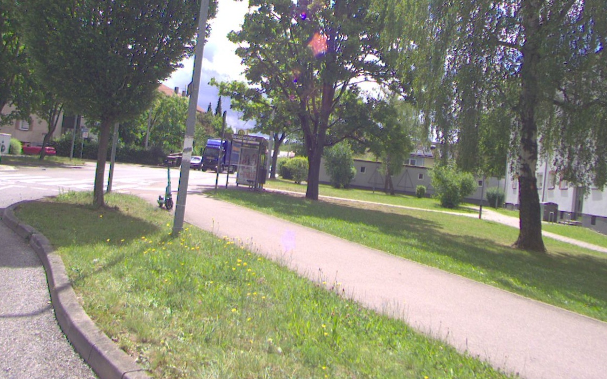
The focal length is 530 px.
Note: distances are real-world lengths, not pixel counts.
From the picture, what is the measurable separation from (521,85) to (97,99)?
13258 millimetres

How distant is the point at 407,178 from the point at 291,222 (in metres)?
45.4

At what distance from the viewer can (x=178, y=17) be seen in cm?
1096

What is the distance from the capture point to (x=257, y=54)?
997 inches

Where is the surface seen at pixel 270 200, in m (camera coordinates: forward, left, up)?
(20.96, 1.31, -0.42)

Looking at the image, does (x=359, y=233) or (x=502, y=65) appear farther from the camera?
(x=502, y=65)

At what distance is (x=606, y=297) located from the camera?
883cm

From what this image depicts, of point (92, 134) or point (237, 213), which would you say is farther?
point (92, 134)

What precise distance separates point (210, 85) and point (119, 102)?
643 inches

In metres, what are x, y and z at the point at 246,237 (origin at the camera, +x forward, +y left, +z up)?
(10.41, 1.12, -0.91)

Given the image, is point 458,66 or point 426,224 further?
point 426,224

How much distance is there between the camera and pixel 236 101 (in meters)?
28.6

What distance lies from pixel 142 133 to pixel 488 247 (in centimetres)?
6199

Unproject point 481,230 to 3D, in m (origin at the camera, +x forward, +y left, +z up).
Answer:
(22.55, -7.42, -1.62)

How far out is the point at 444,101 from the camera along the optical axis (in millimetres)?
16619

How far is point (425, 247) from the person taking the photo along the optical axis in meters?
12.1

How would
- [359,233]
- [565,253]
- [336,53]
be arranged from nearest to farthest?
[359,233]
[565,253]
[336,53]

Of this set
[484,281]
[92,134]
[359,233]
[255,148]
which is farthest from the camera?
[92,134]

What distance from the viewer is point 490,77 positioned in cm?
1443

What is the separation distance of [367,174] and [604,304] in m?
50.2

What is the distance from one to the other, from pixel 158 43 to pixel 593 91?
10716mm

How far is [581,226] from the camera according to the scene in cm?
3051

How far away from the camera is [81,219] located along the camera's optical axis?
9.52 metres
